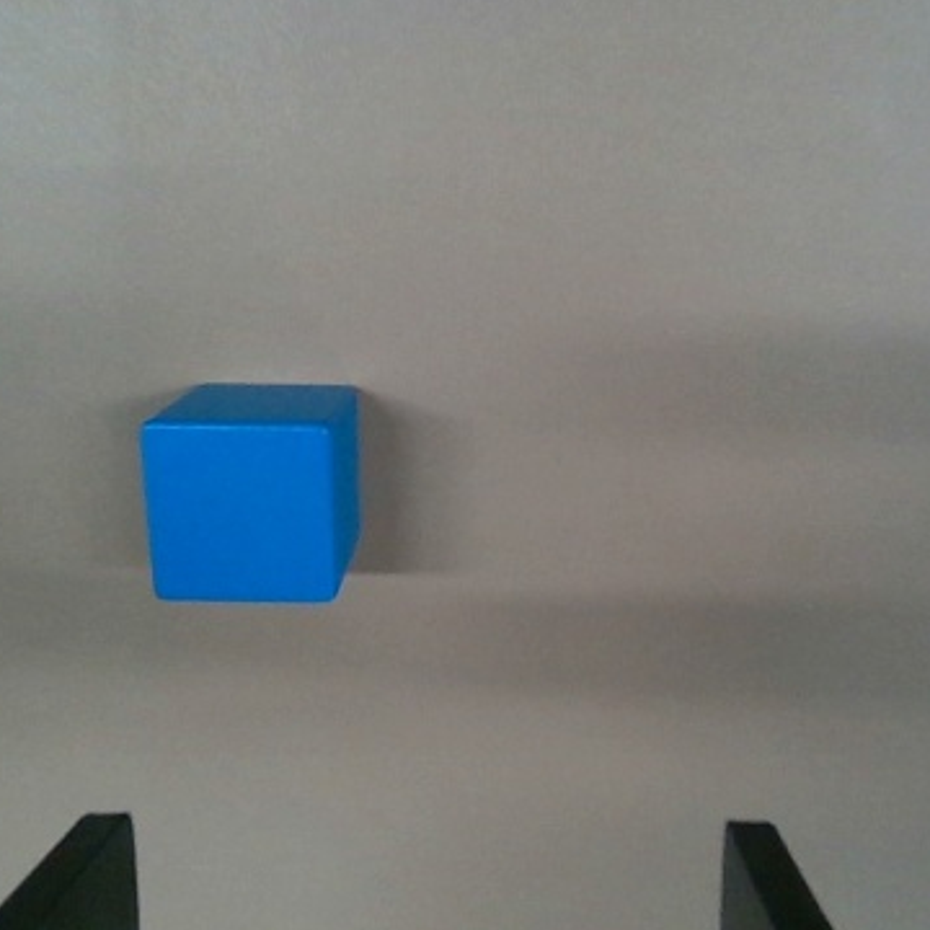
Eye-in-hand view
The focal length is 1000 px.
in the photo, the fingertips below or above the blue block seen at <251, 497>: below
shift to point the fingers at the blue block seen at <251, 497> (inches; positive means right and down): (-2.1, -1.8)
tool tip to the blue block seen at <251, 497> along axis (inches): 3.9
